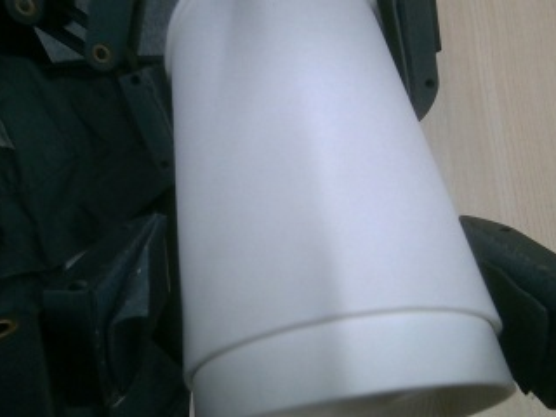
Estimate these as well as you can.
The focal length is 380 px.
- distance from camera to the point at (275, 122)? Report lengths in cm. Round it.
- 7 cm
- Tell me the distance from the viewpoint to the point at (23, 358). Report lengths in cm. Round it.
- 5 cm
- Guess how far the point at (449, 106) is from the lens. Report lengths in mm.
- 190 mm
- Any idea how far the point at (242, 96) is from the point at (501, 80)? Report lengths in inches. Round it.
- 7 in
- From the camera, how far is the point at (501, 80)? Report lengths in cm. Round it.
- 20 cm
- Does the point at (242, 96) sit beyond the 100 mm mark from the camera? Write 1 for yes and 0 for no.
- 0
